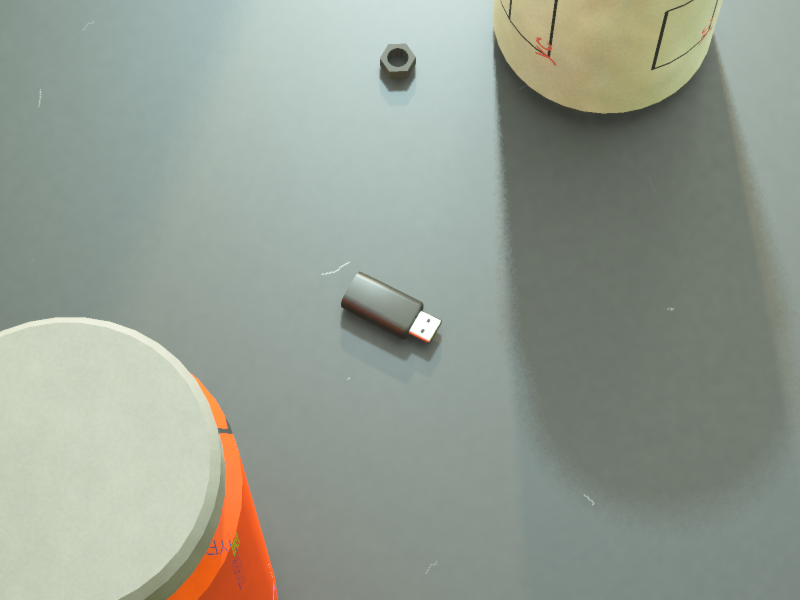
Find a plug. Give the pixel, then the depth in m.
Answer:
(389, 309), 0.538 m

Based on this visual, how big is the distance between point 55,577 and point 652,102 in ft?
0.874

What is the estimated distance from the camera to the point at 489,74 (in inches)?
22.65

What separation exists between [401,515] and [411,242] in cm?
8.4

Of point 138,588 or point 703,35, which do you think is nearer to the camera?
point 138,588

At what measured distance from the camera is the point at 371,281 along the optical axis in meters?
0.541

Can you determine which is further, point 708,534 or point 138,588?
point 708,534

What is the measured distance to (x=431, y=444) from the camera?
20.88 inches

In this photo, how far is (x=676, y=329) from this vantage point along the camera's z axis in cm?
54.3

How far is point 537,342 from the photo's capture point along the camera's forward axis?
0.542 meters

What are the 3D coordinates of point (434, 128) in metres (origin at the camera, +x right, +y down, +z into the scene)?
(0.011, -0.052, 0.568)

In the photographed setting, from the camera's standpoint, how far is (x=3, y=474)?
1.247 feet

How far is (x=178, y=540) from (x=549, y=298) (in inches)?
7.87

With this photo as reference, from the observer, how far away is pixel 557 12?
0.519 meters

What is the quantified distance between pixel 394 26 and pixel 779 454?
0.178m

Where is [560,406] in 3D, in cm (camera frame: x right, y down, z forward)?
(4.6, 3.1, 53.4)

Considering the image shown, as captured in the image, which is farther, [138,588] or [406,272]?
[406,272]

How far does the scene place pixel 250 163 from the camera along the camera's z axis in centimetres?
56.4
